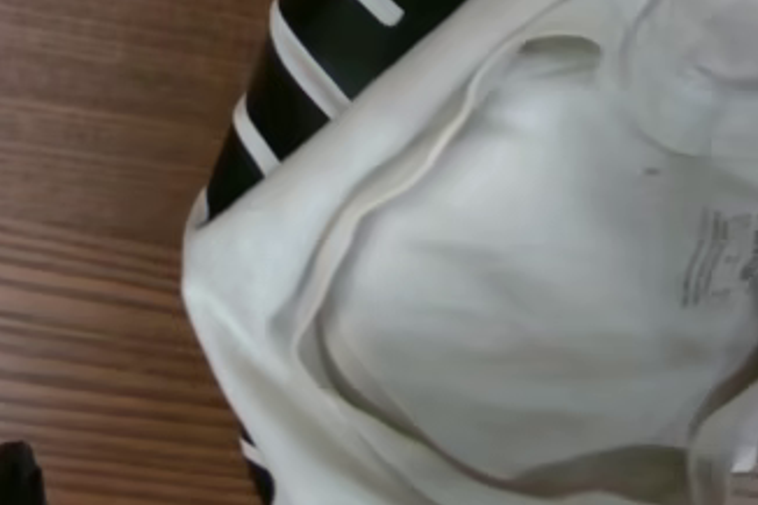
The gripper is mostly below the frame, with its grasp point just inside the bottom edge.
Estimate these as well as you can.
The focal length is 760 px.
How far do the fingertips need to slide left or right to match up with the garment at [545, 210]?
Right 34 mm
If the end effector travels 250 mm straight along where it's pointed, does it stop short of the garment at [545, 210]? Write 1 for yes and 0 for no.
0
